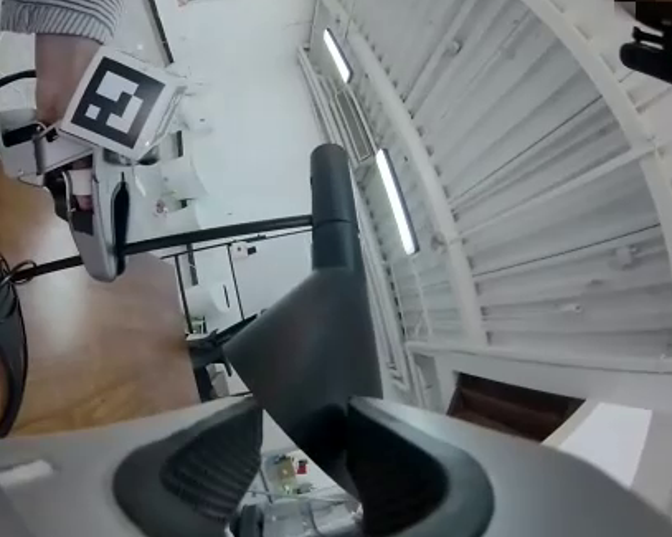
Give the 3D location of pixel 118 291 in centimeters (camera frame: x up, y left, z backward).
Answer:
(-5.2, 51.0, -45.6)

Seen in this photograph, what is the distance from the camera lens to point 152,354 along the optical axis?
55.2 cm

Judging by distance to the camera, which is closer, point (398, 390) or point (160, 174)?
point (160, 174)

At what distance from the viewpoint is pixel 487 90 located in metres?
1.580

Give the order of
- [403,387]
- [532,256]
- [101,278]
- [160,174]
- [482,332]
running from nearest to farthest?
[101,278], [532,256], [482,332], [160,174], [403,387]

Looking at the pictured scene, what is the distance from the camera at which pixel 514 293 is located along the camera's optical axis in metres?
1.874

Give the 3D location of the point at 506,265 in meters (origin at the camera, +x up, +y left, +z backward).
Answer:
(0.035, -1.429, -1.917)

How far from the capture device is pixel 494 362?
186.1 centimetres

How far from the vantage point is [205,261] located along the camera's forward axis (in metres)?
3.180

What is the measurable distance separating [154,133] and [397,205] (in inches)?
103.06

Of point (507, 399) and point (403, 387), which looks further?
point (403, 387)

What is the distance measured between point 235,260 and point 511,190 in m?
2.223

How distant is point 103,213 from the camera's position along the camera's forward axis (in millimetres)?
148

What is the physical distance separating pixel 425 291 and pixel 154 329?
3.003m

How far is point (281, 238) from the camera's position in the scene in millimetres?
1996

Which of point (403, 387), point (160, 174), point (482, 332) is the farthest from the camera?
point (403, 387)

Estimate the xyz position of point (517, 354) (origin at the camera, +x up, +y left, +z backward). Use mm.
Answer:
(-630, -1387, -1639)

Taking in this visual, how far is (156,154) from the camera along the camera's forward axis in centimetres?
18.4

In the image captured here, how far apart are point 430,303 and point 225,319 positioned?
8.650 ft

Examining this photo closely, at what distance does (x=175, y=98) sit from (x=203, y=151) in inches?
166.02

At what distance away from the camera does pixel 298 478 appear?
10.673 ft

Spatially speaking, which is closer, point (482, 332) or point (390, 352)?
point (482, 332)

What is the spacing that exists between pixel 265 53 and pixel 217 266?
14.281 feet
